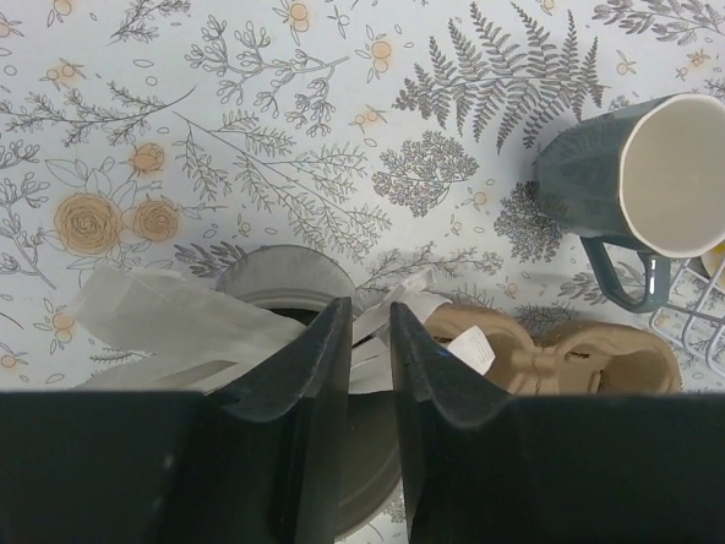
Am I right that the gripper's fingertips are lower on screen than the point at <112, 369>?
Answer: no
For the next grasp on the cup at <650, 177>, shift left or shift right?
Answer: right
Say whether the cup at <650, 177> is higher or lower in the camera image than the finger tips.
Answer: higher
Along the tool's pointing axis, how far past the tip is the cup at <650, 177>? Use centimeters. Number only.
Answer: 11.8
